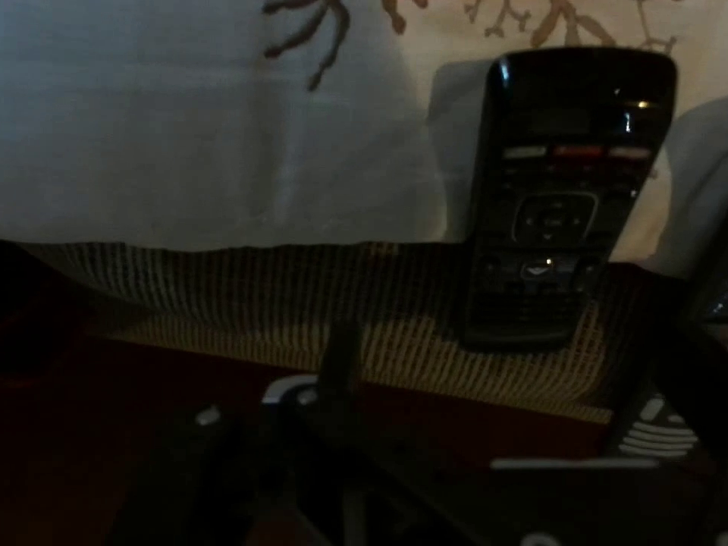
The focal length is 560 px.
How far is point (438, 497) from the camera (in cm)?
8.0
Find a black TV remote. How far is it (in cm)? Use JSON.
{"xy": [577, 111], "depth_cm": 15.0}
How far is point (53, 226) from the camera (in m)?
0.181
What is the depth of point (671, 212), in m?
0.202
